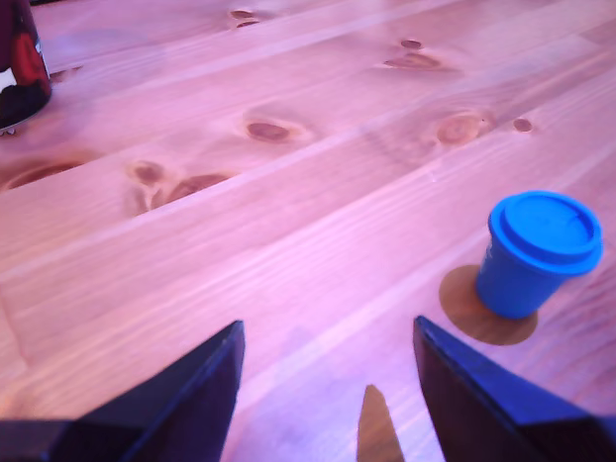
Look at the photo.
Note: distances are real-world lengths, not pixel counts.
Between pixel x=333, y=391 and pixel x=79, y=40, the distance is 11.2 in.
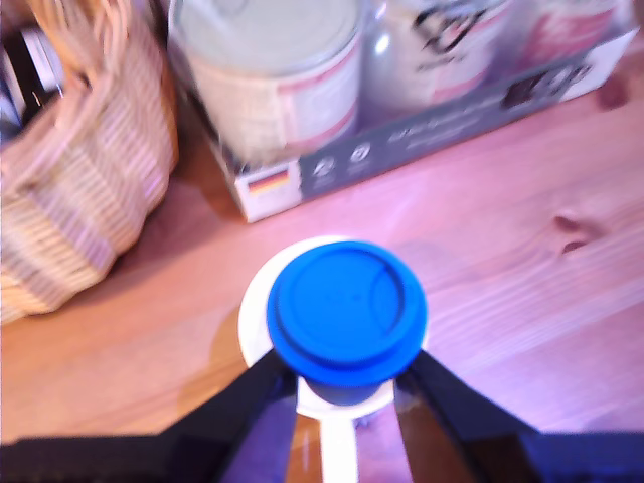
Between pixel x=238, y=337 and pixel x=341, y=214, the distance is 4.3 in.
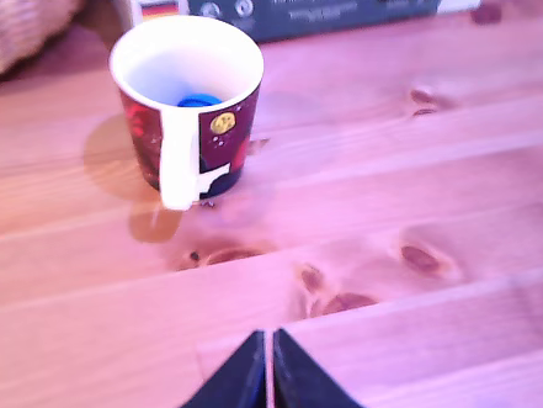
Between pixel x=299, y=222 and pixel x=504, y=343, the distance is 5.1 in.
